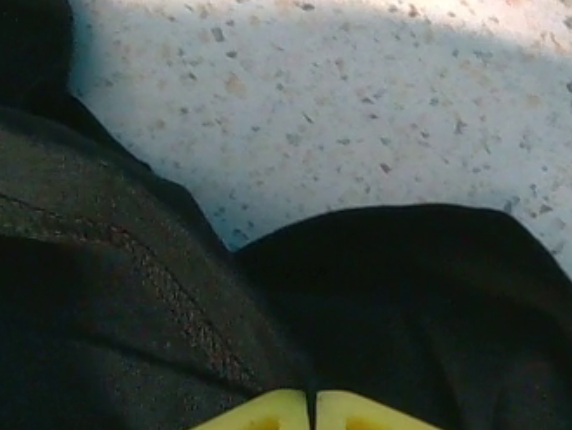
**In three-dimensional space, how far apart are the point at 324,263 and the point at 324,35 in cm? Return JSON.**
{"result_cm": 6.8}

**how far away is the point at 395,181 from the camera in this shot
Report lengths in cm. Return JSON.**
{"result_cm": 18.7}

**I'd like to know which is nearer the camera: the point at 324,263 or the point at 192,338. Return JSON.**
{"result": "point at 192,338"}

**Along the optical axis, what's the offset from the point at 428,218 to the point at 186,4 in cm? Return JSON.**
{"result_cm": 4.3}

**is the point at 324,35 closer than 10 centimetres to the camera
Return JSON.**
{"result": false}

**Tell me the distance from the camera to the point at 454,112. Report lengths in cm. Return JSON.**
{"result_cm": 18.4}

